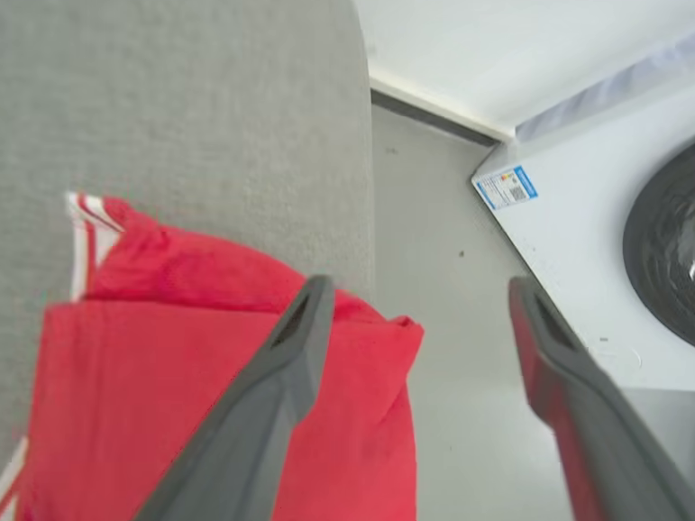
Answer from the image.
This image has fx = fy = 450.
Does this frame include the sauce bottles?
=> No
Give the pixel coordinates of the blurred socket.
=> Blurred socket not found
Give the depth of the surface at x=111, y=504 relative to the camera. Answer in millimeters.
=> 169
